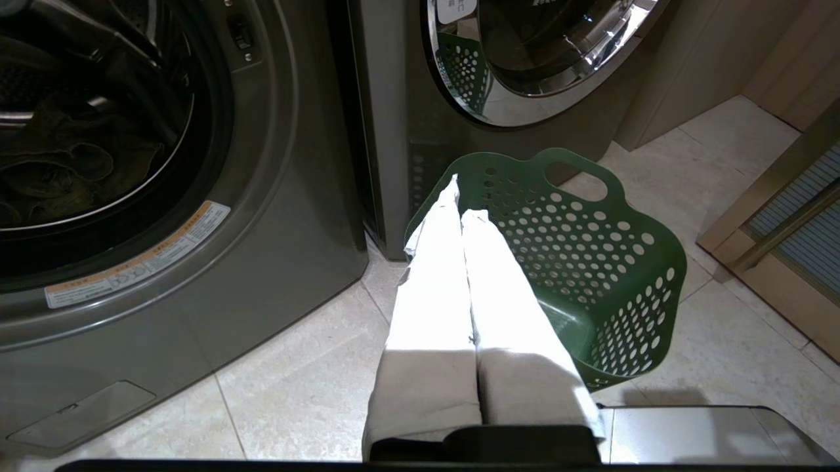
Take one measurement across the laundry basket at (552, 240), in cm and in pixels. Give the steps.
Actual size ≈ 40.8 cm
Edges: (457, 159), (670, 341)
Size in pixels = √((670 − 457)² + (341 − 159)²) = 280 px
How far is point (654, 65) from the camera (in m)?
0.950
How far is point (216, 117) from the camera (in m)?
0.497
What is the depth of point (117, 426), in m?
0.748
